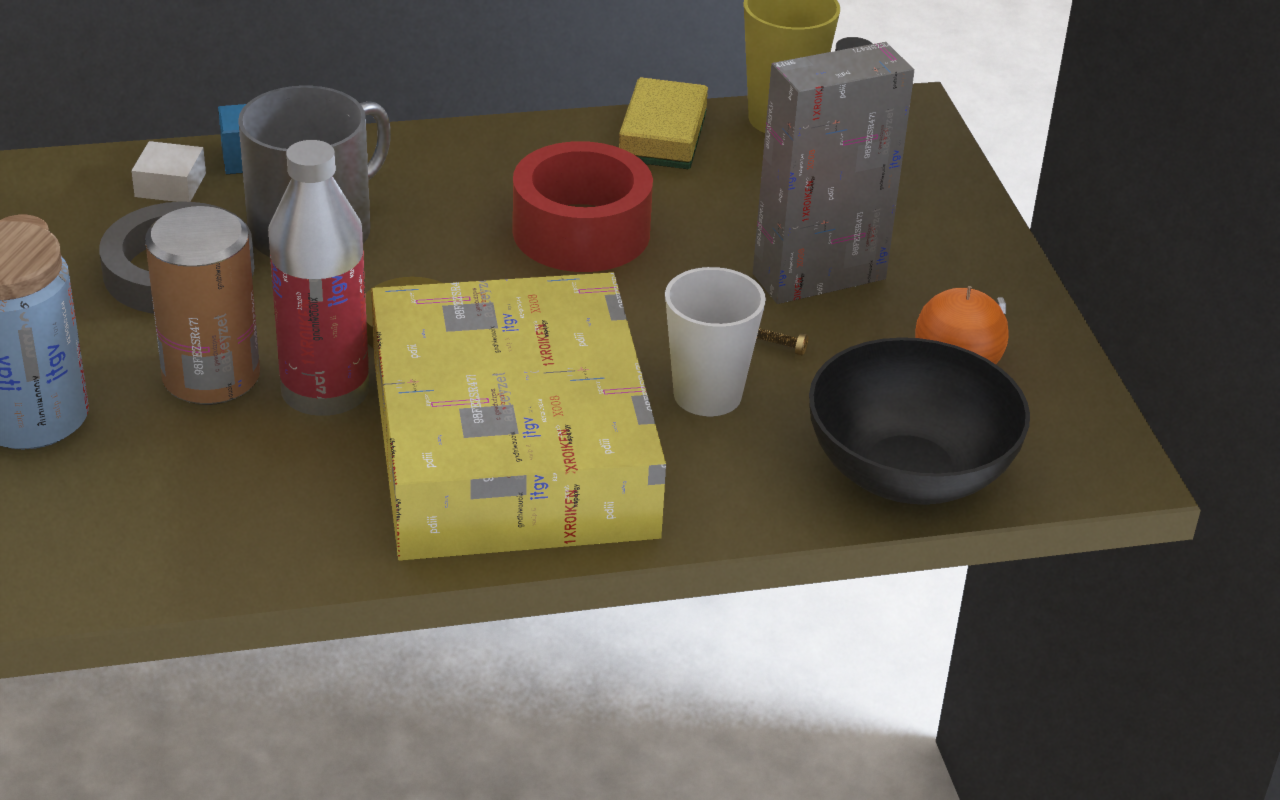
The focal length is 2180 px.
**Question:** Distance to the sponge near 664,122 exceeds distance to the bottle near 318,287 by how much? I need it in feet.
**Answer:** 1.1

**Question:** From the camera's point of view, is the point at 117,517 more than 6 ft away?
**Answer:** no

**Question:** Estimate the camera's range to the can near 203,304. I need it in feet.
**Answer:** 4.6

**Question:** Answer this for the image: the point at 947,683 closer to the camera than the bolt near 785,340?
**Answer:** no

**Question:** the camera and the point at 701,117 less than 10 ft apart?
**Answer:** yes

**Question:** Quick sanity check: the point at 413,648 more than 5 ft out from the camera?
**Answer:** yes

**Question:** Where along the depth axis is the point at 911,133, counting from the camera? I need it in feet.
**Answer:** 5.8

